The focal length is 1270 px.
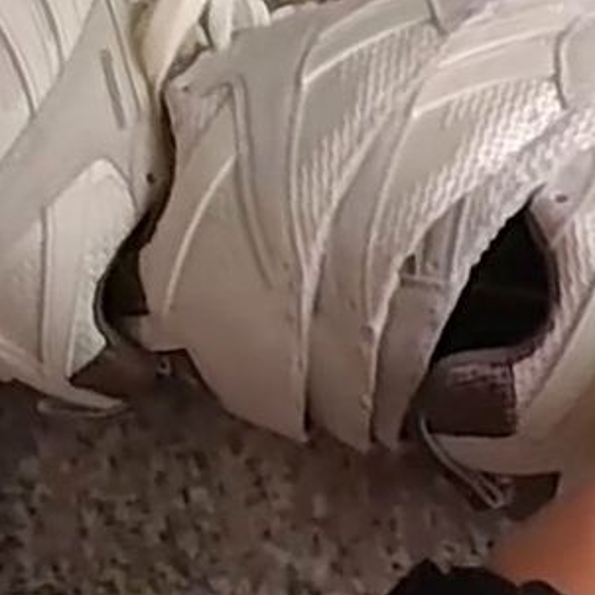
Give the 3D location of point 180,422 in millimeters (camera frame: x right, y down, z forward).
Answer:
(-49, 52, 525)

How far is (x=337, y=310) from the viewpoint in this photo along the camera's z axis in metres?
0.393

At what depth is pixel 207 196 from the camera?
0.401 m

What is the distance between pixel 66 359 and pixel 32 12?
0.115m

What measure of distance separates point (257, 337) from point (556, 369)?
92 millimetres

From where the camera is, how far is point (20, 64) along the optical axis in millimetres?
406

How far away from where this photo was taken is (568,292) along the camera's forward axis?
1.252 feet

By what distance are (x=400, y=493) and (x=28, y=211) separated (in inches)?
8.06

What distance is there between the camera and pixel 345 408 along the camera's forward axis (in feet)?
1.356

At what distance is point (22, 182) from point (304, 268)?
94 millimetres

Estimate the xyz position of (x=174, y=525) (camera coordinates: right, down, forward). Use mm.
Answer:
(-51, 95, 525)

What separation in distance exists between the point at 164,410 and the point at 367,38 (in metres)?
0.191

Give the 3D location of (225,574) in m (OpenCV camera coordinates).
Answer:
(-0.030, 0.115, 0.523)

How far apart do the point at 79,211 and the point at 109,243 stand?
0.57 inches

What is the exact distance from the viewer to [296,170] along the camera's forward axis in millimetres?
387

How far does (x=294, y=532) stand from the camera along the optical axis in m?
0.521

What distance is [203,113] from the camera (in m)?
0.412

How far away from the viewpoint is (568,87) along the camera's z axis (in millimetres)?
394
